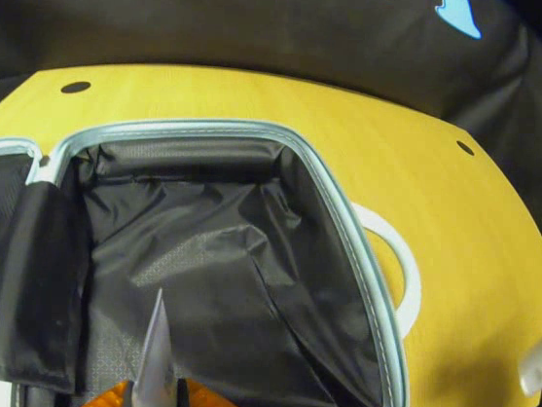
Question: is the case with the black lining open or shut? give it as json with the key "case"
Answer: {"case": "open"}

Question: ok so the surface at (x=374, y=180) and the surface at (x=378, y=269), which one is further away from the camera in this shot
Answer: The surface at (x=374, y=180).

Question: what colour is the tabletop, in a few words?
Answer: yellow, like light wood

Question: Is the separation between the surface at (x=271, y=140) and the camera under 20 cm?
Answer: No.

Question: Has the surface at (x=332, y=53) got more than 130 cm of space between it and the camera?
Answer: No.

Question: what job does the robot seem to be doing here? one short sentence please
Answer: it seems to be packing or unpacking a small case on a table.

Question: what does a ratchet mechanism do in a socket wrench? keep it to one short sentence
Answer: it lets the wrench turn a fastener in one direction while swinging back freely in the other.

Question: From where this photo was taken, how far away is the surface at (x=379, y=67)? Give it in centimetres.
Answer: 62.9 cm.

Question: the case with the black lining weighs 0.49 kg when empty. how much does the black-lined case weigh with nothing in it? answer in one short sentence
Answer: it weighs 0.49 kg when empty.

